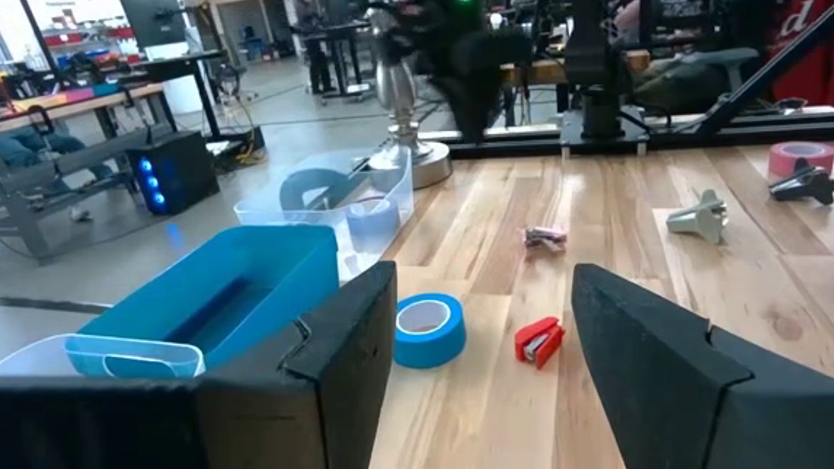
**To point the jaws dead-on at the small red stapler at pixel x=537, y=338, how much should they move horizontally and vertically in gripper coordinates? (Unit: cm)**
right: 5.8, then down: 15.2

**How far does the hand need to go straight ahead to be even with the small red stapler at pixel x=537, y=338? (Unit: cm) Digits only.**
20.0

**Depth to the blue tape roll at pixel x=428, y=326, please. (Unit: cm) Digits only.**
37.2

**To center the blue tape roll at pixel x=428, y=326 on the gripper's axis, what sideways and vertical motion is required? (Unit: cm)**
left: 2.4, then down: 15.7

